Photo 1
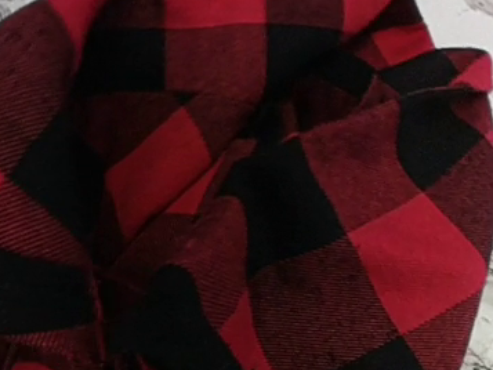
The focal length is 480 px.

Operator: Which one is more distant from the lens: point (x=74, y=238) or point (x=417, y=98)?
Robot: point (x=417, y=98)
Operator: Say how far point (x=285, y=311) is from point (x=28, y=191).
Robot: approx. 0.079 meters
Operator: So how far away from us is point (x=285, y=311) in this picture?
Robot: approx. 0.135 meters
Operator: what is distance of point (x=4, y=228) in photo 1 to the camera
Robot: approx. 0.096 meters
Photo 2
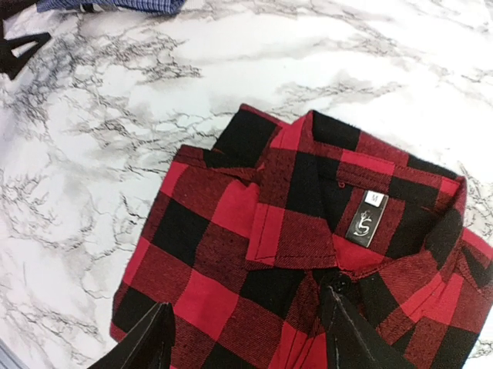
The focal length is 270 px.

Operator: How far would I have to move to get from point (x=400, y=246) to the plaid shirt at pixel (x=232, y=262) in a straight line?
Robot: approx. 0.110 meters
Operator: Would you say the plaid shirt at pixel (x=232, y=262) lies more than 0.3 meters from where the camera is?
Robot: no
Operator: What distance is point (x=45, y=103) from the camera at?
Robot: approx. 0.271 meters
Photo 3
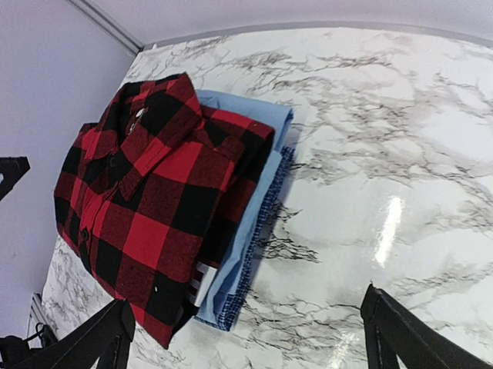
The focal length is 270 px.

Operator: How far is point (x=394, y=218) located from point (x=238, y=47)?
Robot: approx. 0.356 meters
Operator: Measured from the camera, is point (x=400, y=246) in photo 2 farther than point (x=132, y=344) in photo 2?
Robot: yes
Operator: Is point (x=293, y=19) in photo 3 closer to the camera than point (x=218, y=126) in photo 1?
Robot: no
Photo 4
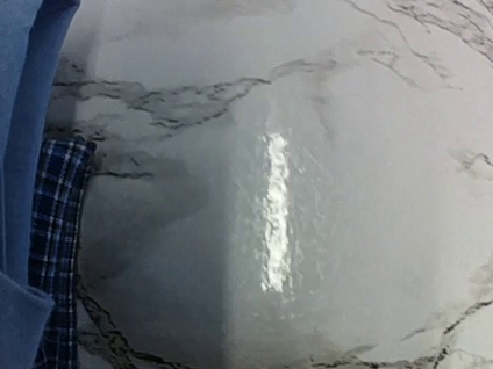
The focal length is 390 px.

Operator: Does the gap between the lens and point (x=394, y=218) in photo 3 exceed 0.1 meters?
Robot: yes
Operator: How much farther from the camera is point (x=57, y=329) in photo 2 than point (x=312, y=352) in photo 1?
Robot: 0.068 meters
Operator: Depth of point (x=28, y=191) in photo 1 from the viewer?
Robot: approx. 0.098 meters
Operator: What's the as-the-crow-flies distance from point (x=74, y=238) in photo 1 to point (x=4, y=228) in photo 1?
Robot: approx. 0.017 meters
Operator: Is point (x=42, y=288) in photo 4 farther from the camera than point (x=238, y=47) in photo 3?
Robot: no
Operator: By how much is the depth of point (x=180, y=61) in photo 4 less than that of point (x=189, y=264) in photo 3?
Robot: 0.079 meters
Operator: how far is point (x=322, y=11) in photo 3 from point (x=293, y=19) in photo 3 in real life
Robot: approx. 0.056 meters
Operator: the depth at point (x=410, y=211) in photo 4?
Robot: approx. 0.106 meters
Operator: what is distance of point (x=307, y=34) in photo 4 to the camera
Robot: approx. 0.111 meters
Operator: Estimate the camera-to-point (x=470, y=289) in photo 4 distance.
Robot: approx. 0.105 meters
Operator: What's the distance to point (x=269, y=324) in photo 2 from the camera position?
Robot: approx. 0.146 meters
